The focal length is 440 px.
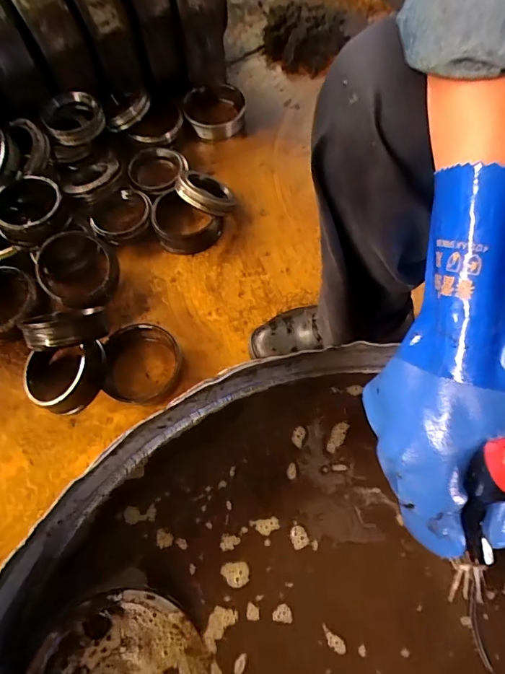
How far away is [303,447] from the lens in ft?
1.20

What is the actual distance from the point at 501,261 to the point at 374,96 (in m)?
0.14

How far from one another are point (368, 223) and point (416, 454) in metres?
0.18

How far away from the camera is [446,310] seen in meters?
0.23

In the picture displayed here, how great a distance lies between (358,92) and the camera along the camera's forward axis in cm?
28.4

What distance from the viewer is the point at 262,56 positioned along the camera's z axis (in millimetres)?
792

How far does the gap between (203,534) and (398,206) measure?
286 millimetres

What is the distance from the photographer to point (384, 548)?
0.33 meters

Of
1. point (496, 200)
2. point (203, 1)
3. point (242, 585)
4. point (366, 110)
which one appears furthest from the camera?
point (203, 1)

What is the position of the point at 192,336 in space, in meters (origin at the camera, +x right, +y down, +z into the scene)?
(-0.095, -0.001, 0.706)

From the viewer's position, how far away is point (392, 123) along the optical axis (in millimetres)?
284

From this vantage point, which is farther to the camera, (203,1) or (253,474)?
(203,1)

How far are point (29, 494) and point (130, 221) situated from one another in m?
0.48

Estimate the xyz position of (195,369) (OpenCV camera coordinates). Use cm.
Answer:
(-8.8, 5.0, 68.2)

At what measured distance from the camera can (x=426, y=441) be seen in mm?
234

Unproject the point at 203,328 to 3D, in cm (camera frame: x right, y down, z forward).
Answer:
(-8.0, -1.3, 71.3)

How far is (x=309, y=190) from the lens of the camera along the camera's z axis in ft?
2.53

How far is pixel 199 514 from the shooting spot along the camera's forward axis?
1.133 feet

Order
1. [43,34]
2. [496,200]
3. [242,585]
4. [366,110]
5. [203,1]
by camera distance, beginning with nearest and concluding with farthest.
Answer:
[496,200]
[366,110]
[242,585]
[203,1]
[43,34]

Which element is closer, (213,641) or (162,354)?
(213,641)

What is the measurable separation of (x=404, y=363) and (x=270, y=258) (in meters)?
0.51

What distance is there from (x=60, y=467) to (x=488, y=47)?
0.68 m

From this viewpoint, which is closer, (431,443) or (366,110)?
(431,443)
